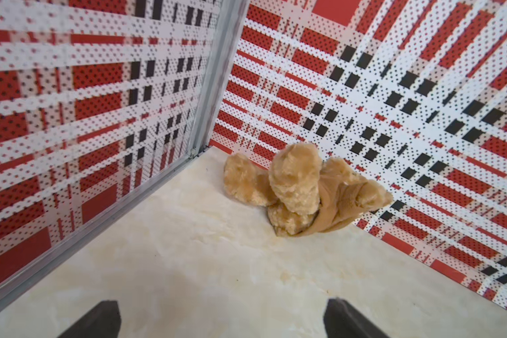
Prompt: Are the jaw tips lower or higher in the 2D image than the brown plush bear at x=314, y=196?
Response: Lower.

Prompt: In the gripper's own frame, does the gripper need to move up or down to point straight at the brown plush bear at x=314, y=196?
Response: Down.

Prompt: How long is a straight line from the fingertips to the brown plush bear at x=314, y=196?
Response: 10.3 inches.

